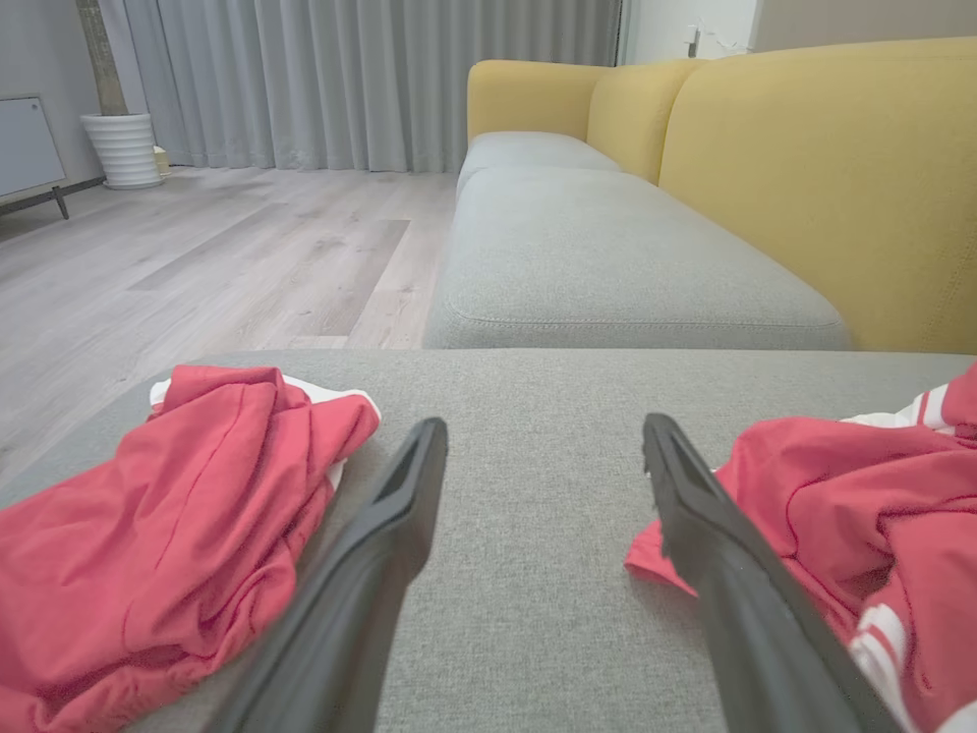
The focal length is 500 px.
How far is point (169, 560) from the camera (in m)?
0.176
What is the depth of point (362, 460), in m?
0.291
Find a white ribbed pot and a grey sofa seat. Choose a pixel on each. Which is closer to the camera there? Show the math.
White ribbed pot: pixel (124, 148), depth ~ 257.5 cm
Grey sofa seat: pixel (602, 265), depth ~ 67.8 cm
Compare the depths: 67.8 < 257.5
Closer to the camera: grey sofa seat
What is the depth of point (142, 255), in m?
1.731
